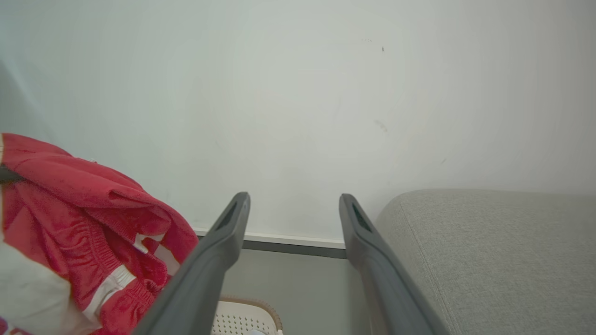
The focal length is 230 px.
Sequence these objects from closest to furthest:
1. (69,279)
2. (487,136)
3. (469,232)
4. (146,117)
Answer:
(69,279), (469,232), (487,136), (146,117)

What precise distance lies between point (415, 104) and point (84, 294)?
0.626m

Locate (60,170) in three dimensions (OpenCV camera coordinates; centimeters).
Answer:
(-19.5, -1.3, 17.8)

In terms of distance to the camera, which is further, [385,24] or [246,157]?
[246,157]

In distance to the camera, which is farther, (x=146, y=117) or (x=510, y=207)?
(x=146, y=117)

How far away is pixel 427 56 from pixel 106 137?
889 mm

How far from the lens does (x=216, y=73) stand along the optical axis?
545 millimetres

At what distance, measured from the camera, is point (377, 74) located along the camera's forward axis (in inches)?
19.57

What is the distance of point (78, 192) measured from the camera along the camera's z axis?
176 mm

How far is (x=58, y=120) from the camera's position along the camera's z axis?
66.8 cm

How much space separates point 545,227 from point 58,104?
1.169 metres

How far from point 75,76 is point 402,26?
33.38 inches

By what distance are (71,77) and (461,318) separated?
3.270 feet

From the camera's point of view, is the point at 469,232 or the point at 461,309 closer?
the point at 461,309

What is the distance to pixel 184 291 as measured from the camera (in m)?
0.062

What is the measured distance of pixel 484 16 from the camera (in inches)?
16.40

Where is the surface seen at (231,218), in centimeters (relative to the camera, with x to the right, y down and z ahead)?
(-2.7, 1.4, 9.4)

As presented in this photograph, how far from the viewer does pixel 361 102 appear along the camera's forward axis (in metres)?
0.529

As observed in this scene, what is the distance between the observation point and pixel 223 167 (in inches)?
26.10

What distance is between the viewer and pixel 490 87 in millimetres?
472

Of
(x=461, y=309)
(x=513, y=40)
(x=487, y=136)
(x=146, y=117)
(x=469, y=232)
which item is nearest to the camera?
(x=461, y=309)

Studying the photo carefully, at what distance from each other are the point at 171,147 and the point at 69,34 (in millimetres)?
379

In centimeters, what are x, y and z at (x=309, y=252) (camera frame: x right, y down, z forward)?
(4.4, 22.4, 75.7)
